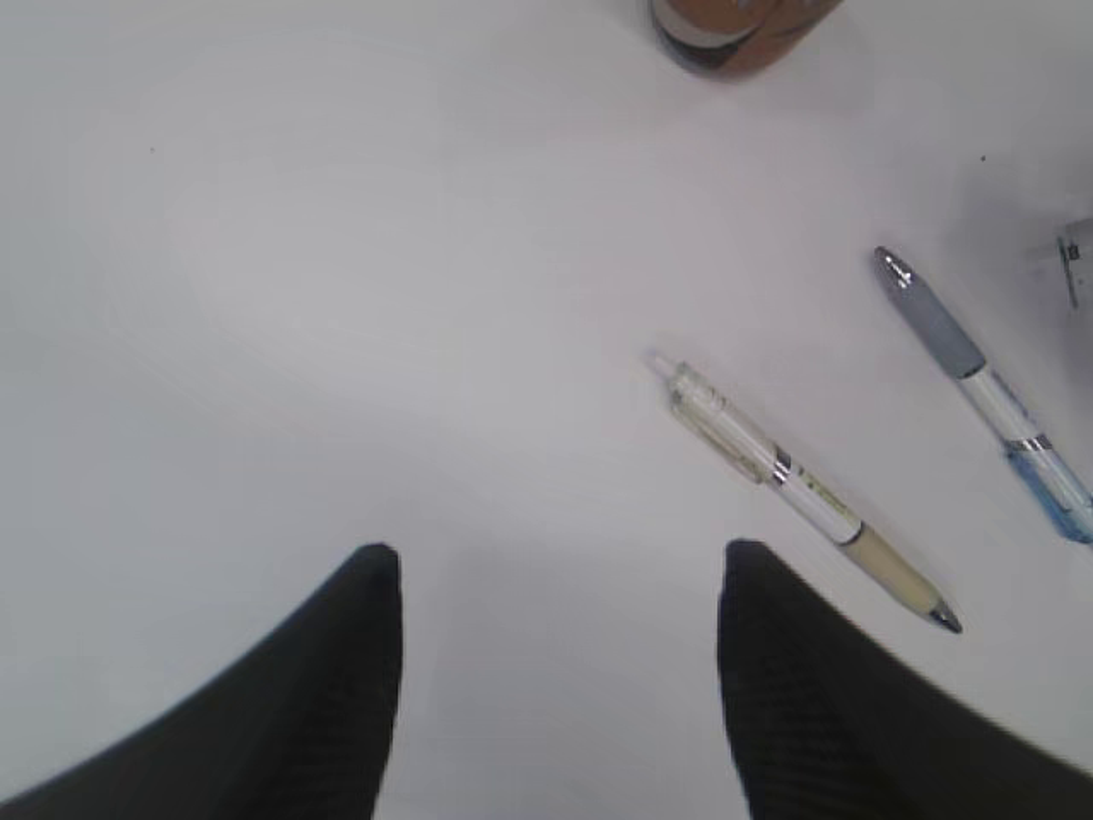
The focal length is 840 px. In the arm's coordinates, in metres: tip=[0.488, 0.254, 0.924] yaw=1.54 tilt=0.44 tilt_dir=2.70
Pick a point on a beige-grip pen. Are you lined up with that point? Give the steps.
Beige-grip pen: at (701, 405)
Spot straight below the gripper: (467, 489)
Error right in the image: about 0.079 m
Error up in the image: about 0.029 m
Image right, in the arm's axes = (cos(yaw), sin(yaw)) = (cos(1.54), sin(1.54)) = (0.031, 1.000)
Image up, in the arm's axes = (-sin(yaw), cos(yaw)) = (-1.000, 0.031)
Move = error right * image right + error up * image up = 0.079 * (0.031, 1.000) + 0.029 * (-1.000, 0.031) = (-0.027, 0.080) m
New position = tip + move = (0.488, 0.254) + (-0.027, 0.080) = (0.461, 0.334) m
Distance to move = sqrt((-0.027)^2 + 0.080^2) = 0.084 m
Lined up (within 0.02 m)? 0.084 >= 0.02, so no
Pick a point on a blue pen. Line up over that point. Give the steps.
Blue pen: at (1052, 482)
Spot straight below the gripper: (467, 489)
Error right in the image: about 0.215 m
Error up in the image: about 0.002 m
Image right, in the arm's axes = (cos(yaw), sin(yaw)) = (cos(1.54), sin(1.54)) = (0.031, 1.000)
Image up, in the arm's axes = (-sin(yaw), cos(yaw)) = (-1.000, 0.031)
Move = error right * image right + error up * image up = 0.215 * (0.031, 1.000) + 0.002 * (-1.000, 0.031) = (0.005, 0.215) m
New position = tip + move = (0.488, 0.254) + (0.005, 0.215) = (0.493, 0.469) m
Distance to move = sqrt(0.005^2 + 0.215^2) = 0.215 m
Lined up already (within 0.02 m)? 0.215 >= 0.02, so no
